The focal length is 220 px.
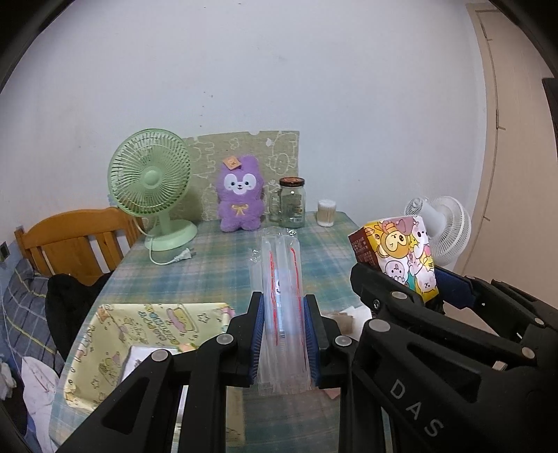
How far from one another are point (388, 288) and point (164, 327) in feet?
0.881

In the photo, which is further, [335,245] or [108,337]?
[335,245]

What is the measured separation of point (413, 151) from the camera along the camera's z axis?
2.268 feet

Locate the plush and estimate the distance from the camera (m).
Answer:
[240,193], 0.581 m

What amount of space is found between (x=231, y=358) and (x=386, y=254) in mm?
91

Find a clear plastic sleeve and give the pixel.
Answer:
(283,307)

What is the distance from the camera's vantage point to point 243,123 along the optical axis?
1.867 ft

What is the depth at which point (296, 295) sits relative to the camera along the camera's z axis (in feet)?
0.376

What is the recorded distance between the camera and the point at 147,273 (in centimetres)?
44.2

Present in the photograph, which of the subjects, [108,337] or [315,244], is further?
[315,244]

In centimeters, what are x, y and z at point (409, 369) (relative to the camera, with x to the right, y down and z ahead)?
(3.1, 3.1, 3.9)

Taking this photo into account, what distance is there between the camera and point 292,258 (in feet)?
0.436

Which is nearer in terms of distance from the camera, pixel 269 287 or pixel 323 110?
pixel 269 287

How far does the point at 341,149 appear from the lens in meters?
0.656

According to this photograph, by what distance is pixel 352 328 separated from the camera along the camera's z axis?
26.5 cm

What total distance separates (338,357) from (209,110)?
678 millimetres

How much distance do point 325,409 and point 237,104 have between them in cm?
72.9

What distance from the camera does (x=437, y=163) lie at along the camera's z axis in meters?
0.731

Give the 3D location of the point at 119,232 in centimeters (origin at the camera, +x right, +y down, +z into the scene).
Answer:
(-60.8, -4.2, 63.7)
